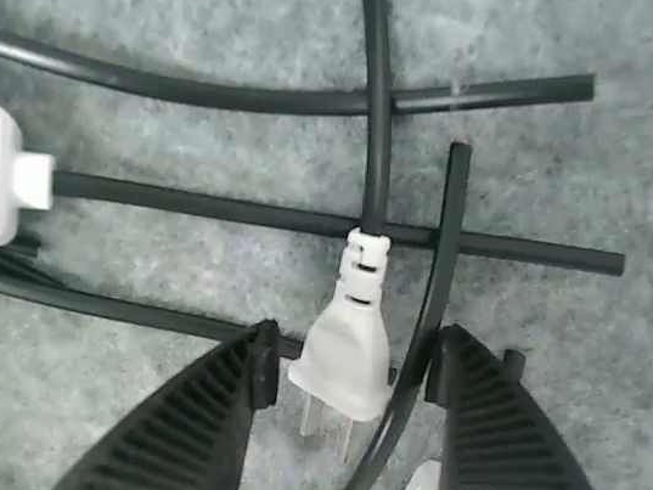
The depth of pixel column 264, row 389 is 11.6 cm.
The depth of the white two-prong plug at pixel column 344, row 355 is 12.0 cm.
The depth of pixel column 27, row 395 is 13.7 cm.
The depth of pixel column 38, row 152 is 12.3 cm.
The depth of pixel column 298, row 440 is 14.5 cm.
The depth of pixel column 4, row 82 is 11.9 cm.
